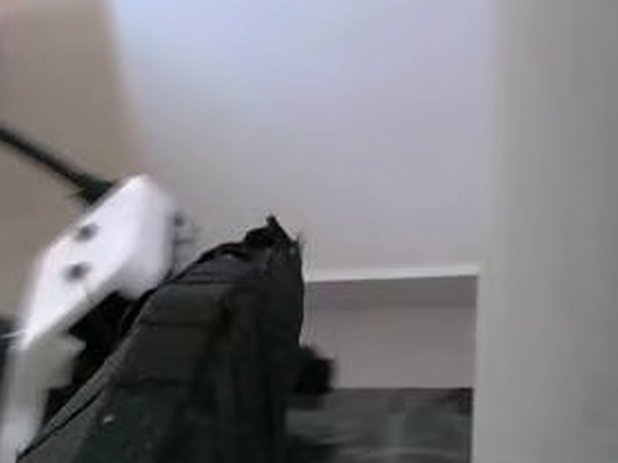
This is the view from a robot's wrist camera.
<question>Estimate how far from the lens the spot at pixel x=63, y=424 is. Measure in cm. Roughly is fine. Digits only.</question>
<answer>8</answer>
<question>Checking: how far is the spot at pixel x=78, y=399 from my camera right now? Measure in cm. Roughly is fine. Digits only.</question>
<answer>8</answer>
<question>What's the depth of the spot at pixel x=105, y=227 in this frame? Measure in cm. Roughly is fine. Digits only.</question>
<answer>30</answer>
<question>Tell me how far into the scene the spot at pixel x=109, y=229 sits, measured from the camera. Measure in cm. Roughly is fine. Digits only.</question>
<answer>29</answer>
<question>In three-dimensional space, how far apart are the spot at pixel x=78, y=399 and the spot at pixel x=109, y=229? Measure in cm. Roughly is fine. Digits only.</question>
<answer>22</answer>
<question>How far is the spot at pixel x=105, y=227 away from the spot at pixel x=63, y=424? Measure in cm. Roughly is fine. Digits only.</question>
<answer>22</answer>
